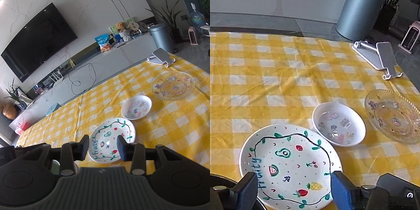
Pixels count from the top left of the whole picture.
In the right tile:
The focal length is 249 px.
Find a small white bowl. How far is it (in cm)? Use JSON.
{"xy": [339, 124], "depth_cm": 42.0}
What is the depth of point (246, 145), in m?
0.334
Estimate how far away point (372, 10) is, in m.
1.407
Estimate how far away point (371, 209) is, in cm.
8.2
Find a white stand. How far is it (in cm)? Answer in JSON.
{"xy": [385, 59], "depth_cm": 56.8}
